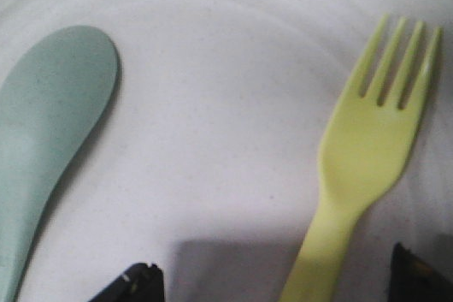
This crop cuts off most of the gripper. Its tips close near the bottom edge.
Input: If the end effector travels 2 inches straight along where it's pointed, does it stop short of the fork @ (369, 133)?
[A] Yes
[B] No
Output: B
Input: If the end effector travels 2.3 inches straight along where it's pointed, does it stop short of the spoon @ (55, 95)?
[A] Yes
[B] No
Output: B
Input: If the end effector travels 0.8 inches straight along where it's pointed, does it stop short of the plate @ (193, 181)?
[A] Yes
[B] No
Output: A
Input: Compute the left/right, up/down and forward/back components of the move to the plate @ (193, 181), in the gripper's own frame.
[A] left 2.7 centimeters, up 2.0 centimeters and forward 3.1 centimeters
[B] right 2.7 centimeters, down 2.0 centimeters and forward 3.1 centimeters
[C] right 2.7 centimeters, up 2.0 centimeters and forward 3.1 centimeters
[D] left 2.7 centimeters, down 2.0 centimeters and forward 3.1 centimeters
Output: A
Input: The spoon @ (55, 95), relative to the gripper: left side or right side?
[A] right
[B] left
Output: B
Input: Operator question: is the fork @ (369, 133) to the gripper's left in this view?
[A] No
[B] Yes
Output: A
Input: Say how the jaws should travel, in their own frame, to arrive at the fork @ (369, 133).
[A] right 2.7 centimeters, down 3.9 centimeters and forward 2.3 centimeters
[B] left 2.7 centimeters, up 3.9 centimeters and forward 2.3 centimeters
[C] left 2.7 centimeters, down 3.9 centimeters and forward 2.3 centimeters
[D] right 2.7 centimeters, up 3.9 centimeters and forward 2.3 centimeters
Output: D
